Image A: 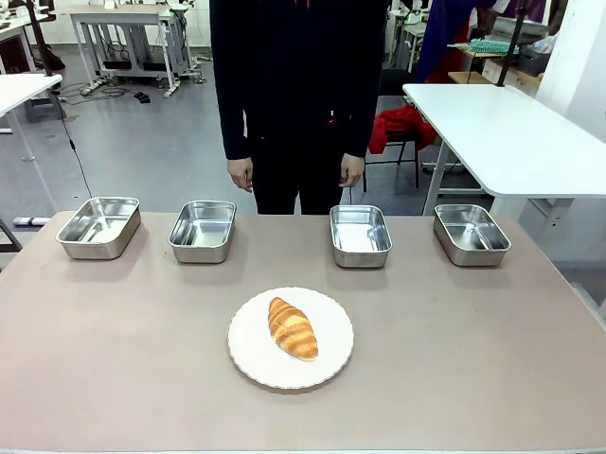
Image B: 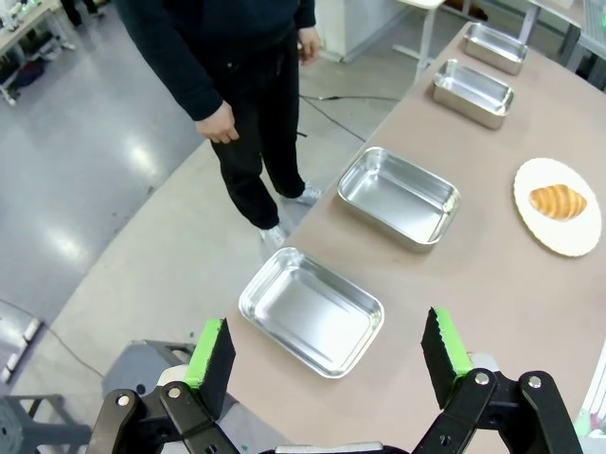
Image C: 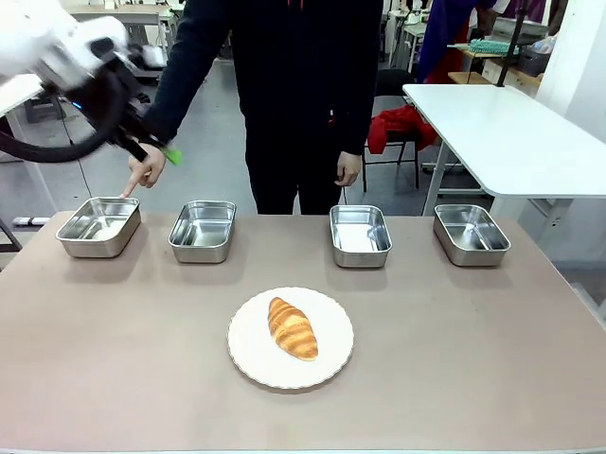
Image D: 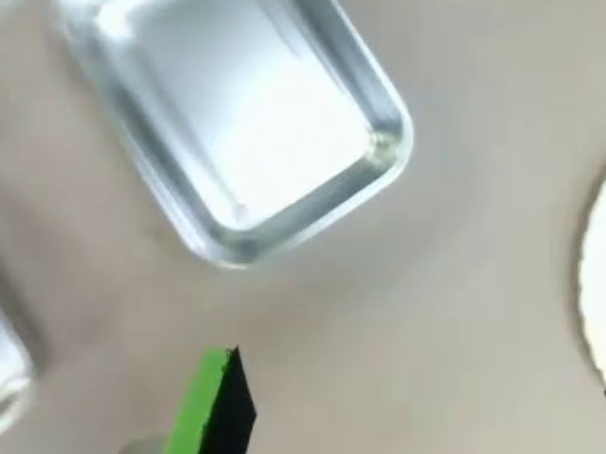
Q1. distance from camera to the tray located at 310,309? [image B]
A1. approx. 0.512m

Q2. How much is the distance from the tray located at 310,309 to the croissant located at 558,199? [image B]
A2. approx. 0.500m

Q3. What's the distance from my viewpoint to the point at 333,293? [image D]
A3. approx. 0.378m

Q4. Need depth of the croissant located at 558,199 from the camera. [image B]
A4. approx. 0.518m

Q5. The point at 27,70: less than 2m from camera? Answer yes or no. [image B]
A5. no

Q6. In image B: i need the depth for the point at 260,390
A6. approx. 0.462m

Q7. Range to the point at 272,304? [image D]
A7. approx. 0.376m

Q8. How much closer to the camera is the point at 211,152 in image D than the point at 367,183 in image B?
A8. 0.241m

